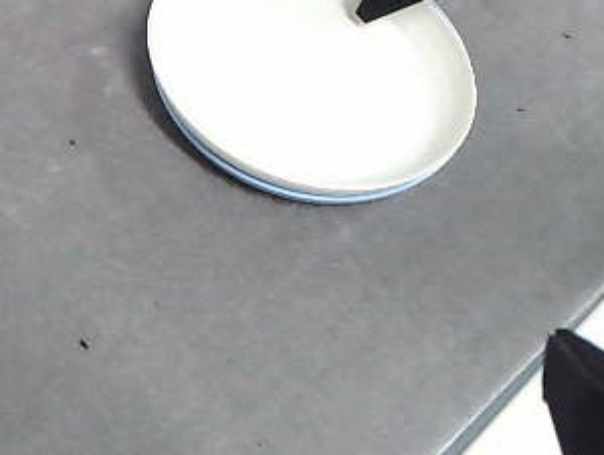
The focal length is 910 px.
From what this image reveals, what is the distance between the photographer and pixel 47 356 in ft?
1.486

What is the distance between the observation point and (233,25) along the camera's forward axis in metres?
0.567

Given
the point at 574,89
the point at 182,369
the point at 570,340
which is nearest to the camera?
the point at 570,340

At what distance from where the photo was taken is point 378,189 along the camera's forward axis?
0.520 m

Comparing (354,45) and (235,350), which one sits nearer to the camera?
(235,350)

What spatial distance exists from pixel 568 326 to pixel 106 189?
26.8cm

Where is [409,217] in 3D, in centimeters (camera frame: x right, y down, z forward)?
(6.2, -0.6, 54.3)

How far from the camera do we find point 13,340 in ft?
1.485

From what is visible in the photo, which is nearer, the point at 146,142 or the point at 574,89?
the point at 146,142

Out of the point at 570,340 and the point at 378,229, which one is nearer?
the point at 570,340

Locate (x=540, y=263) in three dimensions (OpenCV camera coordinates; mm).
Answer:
(135, 20, 547)

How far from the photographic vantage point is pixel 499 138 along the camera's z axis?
0.586 meters

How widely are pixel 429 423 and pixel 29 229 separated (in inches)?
9.06

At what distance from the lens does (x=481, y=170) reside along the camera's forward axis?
0.571m

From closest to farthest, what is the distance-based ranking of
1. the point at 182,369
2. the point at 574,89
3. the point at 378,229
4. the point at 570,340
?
1. the point at 570,340
2. the point at 182,369
3. the point at 378,229
4. the point at 574,89

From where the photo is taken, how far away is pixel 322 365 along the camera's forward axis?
48.5 cm

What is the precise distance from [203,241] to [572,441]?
39.4cm

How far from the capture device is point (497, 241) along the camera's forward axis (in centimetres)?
54.8

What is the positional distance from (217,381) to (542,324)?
0.606 ft

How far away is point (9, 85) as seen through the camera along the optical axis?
0.523 meters

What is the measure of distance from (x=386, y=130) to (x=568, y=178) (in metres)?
0.118

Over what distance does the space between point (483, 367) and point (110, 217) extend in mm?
214

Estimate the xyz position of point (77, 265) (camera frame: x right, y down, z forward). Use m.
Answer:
(-0.118, 0.021, 0.479)
